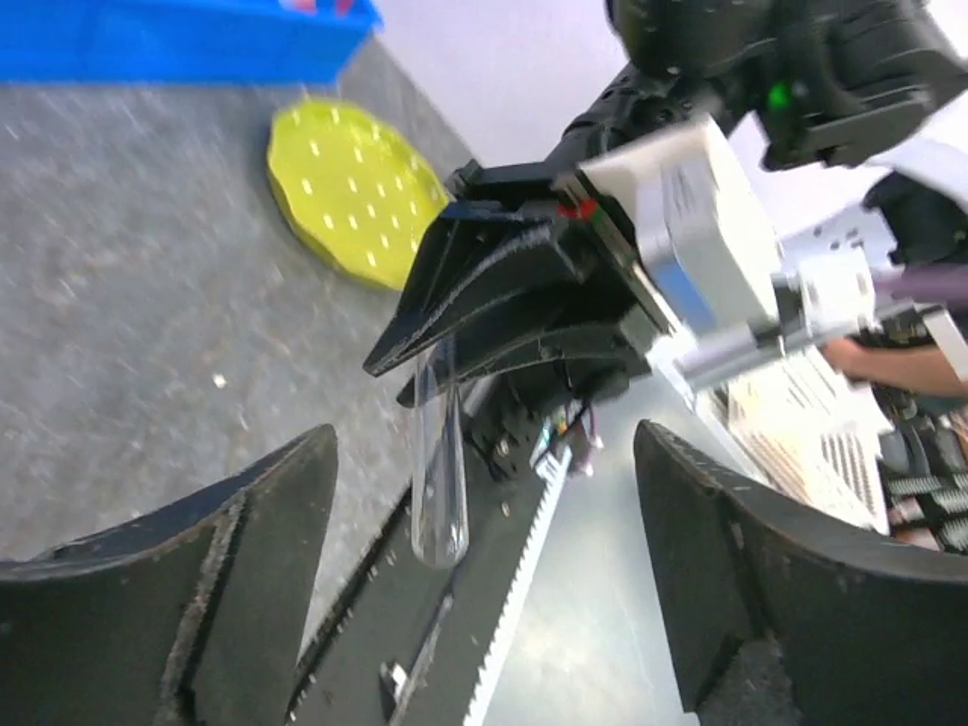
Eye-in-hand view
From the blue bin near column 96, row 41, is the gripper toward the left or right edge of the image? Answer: right
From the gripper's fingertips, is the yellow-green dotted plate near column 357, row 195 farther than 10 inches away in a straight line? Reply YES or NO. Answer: YES
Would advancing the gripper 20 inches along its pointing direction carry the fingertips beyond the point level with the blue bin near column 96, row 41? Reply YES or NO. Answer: YES
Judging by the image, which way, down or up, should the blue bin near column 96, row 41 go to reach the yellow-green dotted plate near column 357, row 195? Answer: down
